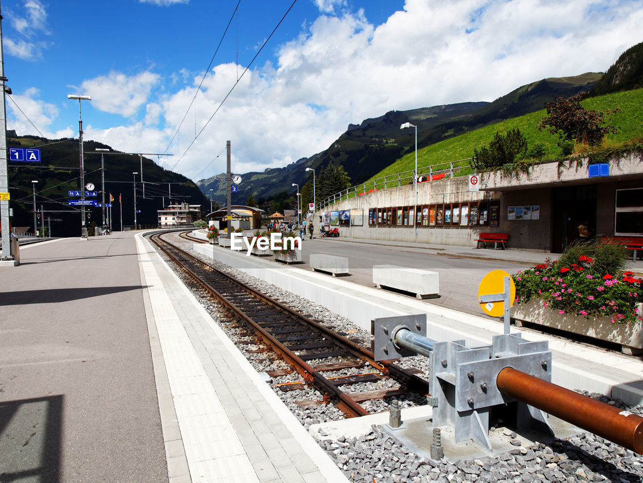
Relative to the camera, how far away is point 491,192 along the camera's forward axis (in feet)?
86.4

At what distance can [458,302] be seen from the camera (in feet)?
32.9

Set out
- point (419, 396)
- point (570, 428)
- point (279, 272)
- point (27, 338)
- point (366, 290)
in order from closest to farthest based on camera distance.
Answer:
1. point (570, 428)
2. point (419, 396)
3. point (27, 338)
4. point (366, 290)
5. point (279, 272)

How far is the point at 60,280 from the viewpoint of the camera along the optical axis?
14349 mm

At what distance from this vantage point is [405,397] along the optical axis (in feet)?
16.6

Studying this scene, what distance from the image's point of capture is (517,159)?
1118 inches

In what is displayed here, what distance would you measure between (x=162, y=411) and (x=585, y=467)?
3.73 m

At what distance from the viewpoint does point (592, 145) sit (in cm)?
2093

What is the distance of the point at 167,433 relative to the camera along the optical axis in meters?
3.88

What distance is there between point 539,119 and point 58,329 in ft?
185

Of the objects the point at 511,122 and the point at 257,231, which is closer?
the point at 257,231

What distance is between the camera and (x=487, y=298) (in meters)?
3.93

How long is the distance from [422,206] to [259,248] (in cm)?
1431

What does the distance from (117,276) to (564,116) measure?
2390 centimetres

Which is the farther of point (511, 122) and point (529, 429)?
point (511, 122)

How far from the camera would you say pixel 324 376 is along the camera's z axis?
5.79 meters

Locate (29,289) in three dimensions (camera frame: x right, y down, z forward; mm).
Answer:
(-8305, 1351, 12497)

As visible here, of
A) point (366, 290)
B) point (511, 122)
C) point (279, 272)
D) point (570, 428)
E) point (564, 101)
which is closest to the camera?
point (570, 428)

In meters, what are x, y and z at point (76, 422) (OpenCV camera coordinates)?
(-2.30, 1.69, 4.11)

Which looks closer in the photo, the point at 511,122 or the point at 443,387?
the point at 443,387

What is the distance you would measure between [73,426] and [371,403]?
2.96 m

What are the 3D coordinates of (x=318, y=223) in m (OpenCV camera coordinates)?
(-0.38, -2.41, 58.75)

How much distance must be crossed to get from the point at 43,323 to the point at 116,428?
5.46m
